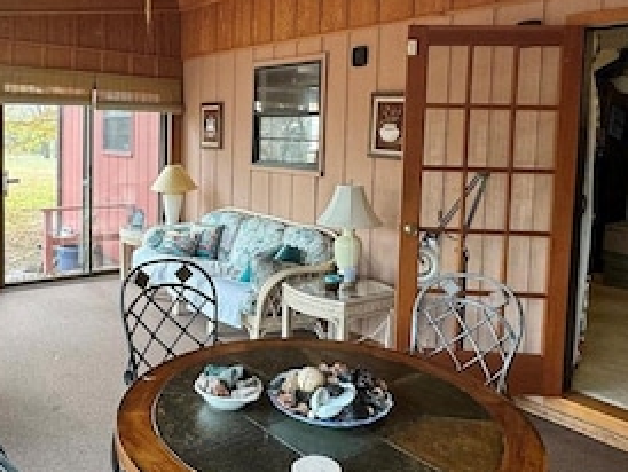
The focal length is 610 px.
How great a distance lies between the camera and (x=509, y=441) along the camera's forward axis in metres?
1.79

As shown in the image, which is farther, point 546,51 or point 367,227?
point 367,227

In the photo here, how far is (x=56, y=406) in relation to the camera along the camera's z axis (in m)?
3.42

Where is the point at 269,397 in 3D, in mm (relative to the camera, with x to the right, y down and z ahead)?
(-150, 477, 1909)

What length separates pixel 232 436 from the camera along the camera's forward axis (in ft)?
5.55

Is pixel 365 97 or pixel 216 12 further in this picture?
pixel 216 12

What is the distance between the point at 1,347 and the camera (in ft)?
14.0

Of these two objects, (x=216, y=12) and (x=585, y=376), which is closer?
(x=585, y=376)

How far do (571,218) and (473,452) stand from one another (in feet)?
7.39

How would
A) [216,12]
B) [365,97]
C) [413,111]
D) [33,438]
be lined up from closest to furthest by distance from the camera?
[33,438], [413,111], [365,97], [216,12]

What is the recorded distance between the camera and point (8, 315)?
16.4 feet

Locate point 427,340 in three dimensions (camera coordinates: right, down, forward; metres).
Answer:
(0.69, 0.64, 4.13)

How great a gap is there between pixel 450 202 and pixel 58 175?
4173mm

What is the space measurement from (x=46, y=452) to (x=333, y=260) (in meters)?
2.18

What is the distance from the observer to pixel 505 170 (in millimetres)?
3706

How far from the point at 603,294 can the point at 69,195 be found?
548 centimetres

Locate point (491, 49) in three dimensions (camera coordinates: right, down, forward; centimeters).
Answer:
(101, -111, 361)

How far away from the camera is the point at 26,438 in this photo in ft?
10.0

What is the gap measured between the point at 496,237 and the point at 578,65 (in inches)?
41.7

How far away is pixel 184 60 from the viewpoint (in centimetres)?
638

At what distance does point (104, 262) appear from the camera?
6584 millimetres

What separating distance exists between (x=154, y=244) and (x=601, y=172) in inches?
192

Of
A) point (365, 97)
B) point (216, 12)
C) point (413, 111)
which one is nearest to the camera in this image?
point (413, 111)
